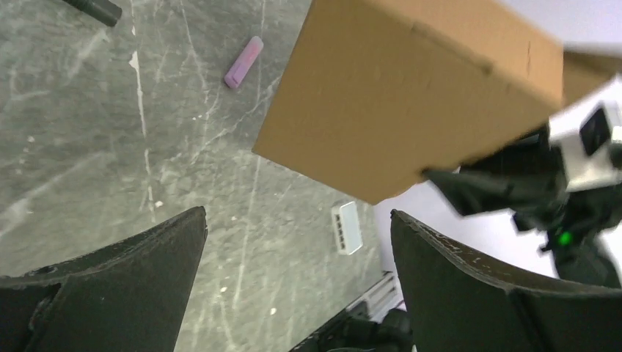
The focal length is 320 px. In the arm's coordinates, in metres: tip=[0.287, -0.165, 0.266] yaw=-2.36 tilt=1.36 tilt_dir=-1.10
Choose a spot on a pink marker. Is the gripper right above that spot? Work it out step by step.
Pink marker: pixel (247, 58)
Spot straight below the gripper: (76, 243)
Error right in the image ~ 0.164 m
Error up in the image ~ 0.303 m
Image right, in the arm's axes = (cos(yaw), sin(yaw)) = (cos(-2.36), sin(-2.36)) = (-0.710, -0.704)
Image up, in the arm's axes = (-sin(yaw), cos(yaw)) = (0.704, -0.710)
Move = error right * image right + error up * image up = 0.164 * (-0.710, -0.704) + 0.303 * (0.704, -0.710) = (0.097, -0.331) m
Goal = tip + move = (0.287, -0.165) + (0.097, -0.331) = (0.384, -0.496) m
Distance to move = sqrt(0.097**2 + (-0.331)**2) = 0.345 m
Lined up (within 0.02 m)? 0.345 >= 0.02, so no
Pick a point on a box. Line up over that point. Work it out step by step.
Box: pixel (422, 80)
Spot straight below the gripper: (76, 243)
Error right in the image ~ 0.083 m
Error up in the image ~ 0.106 m
Image right, in the arm's axes = (cos(yaw), sin(yaw)) = (cos(-2.36), sin(-2.36)) = (-0.710, -0.704)
Image up, in the arm's axes = (-sin(yaw), cos(yaw)) = (0.704, -0.710)
Move = error right * image right + error up * image up = 0.083 * (-0.710, -0.704) + 0.106 * (0.704, -0.710) = (0.016, -0.134) m
Goal = tip + move = (0.287, -0.165) + (0.016, -0.134) = (0.303, -0.299) m
Distance to move = sqrt(0.016**2 + (-0.134)**2) = 0.135 m
Already lined up (within 0.02 m)? 0.135 >= 0.02, so no
